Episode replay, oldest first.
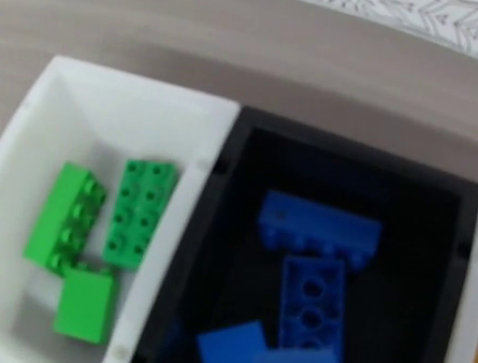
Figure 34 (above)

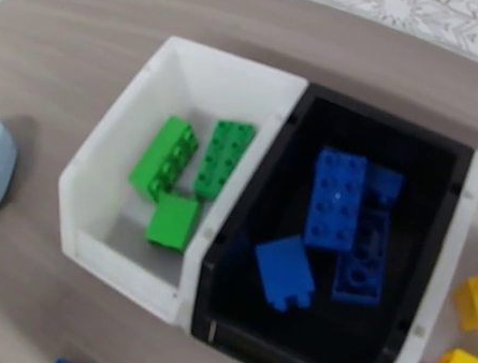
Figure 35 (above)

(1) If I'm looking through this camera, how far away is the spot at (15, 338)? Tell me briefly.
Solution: That's 32.7 cm.
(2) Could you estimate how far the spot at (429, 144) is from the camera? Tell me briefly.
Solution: Depth: 26.7 cm.
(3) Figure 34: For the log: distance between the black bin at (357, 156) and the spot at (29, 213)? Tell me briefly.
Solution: About 18.9 cm.
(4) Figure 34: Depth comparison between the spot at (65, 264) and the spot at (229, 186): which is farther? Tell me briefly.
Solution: Probably the spot at (65, 264).
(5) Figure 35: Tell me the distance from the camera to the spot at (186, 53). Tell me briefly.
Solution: Depth: 33.4 cm.
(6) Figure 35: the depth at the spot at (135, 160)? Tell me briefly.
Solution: 35.4 cm or so.
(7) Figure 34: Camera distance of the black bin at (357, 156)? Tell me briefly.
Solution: Looks like 19.6 cm.
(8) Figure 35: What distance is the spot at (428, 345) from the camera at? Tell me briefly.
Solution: The depth is 27.6 cm.
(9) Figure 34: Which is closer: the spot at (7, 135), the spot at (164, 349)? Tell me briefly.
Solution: the spot at (164, 349)
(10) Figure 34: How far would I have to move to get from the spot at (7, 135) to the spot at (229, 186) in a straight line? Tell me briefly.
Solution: It comes to 12.9 cm.
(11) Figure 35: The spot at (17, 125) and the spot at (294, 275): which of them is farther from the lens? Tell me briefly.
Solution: The spot at (17, 125), it's more distant.
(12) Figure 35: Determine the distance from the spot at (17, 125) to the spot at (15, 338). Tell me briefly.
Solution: It comes to 22.3 cm.
